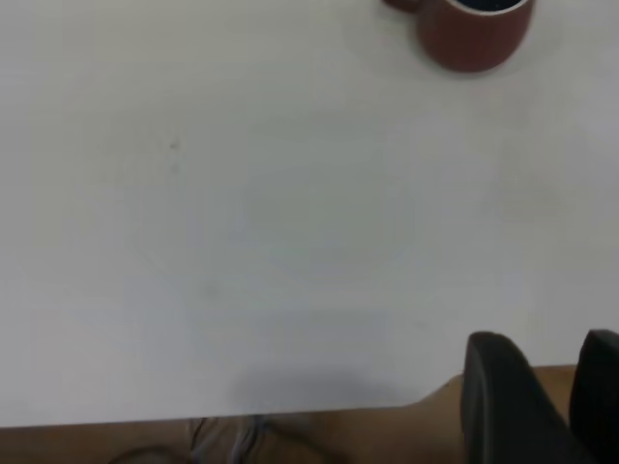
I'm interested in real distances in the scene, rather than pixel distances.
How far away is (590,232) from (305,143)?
24.9 centimetres

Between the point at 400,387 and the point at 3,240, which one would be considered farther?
the point at 3,240

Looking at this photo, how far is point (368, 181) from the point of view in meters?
0.512

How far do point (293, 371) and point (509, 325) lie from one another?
17.7cm

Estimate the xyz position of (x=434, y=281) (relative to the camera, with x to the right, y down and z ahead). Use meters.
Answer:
(0.098, 0.035, 0.488)

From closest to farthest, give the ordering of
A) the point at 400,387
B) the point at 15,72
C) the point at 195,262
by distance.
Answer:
the point at 400,387 < the point at 195,262 < the point at 15,72

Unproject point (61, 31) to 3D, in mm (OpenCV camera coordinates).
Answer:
(-243, -198, 570)

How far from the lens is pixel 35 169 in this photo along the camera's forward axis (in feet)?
1.771

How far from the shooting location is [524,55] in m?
0.528

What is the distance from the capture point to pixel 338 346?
1.586 feet

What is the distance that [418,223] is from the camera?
500 millimetres

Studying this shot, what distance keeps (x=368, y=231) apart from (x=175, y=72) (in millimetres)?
234

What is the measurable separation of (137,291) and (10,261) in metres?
0.119

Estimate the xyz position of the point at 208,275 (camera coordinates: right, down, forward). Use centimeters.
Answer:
(-9.2, 3.1, 50.5)

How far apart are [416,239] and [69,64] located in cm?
36.2

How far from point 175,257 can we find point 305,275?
0.114 metres

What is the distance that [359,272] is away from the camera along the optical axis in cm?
49.5

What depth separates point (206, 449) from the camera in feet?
1.560

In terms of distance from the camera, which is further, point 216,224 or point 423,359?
point 216,224

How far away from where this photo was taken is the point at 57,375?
0.498m

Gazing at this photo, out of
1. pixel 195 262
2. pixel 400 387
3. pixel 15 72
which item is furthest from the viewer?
pixel 15 72

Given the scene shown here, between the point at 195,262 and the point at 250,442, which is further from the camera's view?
the point at 195,262

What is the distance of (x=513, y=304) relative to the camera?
1.572ft
